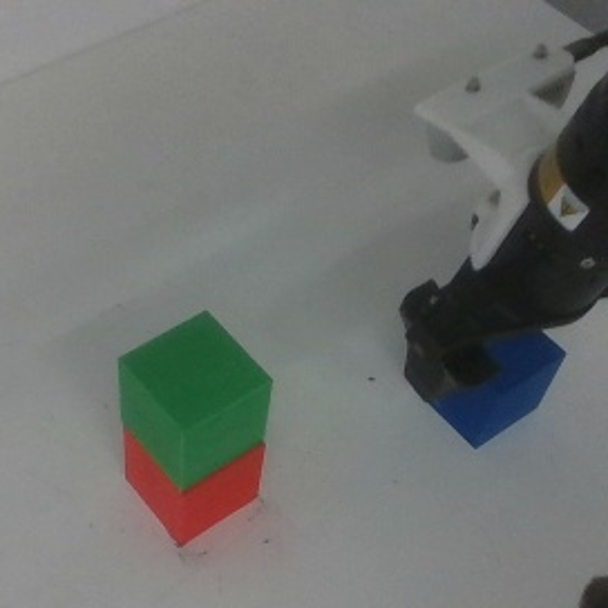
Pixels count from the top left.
**Between the small matte green cube at (195, 387) and the blue cube at (483, 410), which has the smaller pixel column number, counting from the image's left edge: the small matte green cube at (195, 387) or the blue cube at (483, 410)?
1) the small matte green cube 2) the blue cube**
1

**With image rows numbered from the top starting at zero, is the row number of the small matte bright-red cube at (191, 510) larger than that of the small matte green cube at (195, 387)?
1) yes 2) no**
1

**Which way should the wrist shift in the image, left or right, to go from hovering above the small matte green cube at (195, 387) to hovering above the blue cube at (483, 410)?
1) right 2) left**
1

